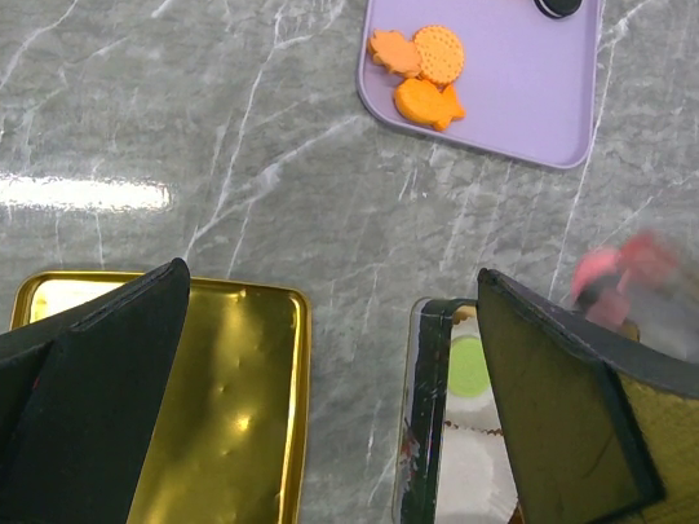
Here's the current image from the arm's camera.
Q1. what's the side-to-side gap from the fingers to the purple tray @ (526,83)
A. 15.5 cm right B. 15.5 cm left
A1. A. 15.5 cm right

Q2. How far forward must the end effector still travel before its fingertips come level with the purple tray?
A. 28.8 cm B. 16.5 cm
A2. A. 28.8 cm

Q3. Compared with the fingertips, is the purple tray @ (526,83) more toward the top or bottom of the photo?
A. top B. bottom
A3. A. top

